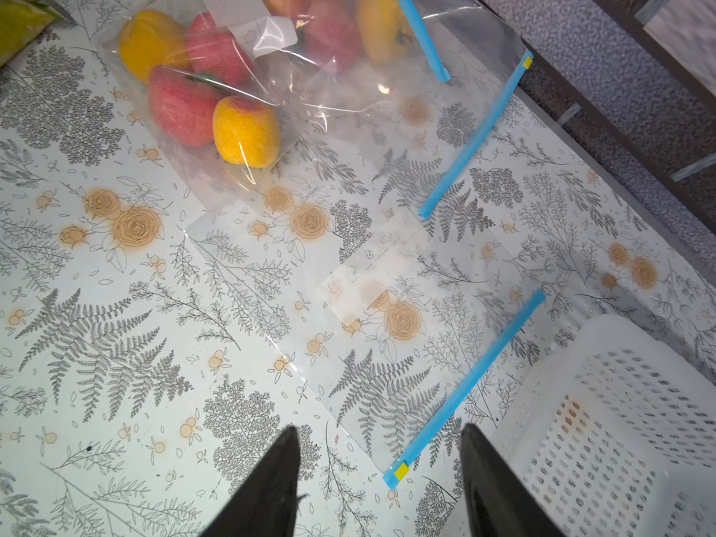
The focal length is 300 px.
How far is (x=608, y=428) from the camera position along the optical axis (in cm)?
32.7

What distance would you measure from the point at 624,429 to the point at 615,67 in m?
0.406

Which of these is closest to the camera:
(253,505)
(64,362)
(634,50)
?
(253,505)

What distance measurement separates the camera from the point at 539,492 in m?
0.305

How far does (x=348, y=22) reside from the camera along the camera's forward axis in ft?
1.099

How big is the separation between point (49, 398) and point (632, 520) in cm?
59.3

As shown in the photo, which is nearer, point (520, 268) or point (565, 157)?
point (520, 268)

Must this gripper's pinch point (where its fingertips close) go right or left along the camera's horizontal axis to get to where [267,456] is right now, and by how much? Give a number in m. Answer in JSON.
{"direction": "left", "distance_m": 0.030}

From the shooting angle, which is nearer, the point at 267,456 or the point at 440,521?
the point at 267,456

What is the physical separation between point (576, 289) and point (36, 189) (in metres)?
0.601

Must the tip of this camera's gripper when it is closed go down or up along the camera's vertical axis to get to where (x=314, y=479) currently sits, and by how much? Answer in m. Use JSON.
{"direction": "down", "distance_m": 0.136}

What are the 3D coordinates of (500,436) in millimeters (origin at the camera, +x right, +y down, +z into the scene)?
(148, 162, 301)

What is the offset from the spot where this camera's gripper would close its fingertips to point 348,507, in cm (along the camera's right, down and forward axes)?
(-1.5, 16.1, 19.1)

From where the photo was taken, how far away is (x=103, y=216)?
1.052ft

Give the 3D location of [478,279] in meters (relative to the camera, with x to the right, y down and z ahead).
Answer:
(0.145, 0.012, 0.349)

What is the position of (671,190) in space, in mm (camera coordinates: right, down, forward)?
(437, -102, 390)

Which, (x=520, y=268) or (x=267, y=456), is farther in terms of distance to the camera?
(x=520, y=268)

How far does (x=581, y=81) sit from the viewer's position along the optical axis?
38.8 centimetres

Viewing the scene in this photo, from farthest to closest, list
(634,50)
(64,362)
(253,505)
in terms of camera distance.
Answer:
(634,50) > (64,362) > (253,505)

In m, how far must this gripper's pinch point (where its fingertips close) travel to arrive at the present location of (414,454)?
0.243

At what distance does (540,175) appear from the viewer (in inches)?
15.33

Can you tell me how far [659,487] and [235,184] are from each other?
57.7 centimetres

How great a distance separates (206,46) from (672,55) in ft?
1.621

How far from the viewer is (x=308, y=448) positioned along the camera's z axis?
0.963 ft

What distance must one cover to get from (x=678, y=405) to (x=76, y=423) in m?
0.552

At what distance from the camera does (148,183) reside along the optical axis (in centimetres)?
33.3

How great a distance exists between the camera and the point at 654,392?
27.1cm
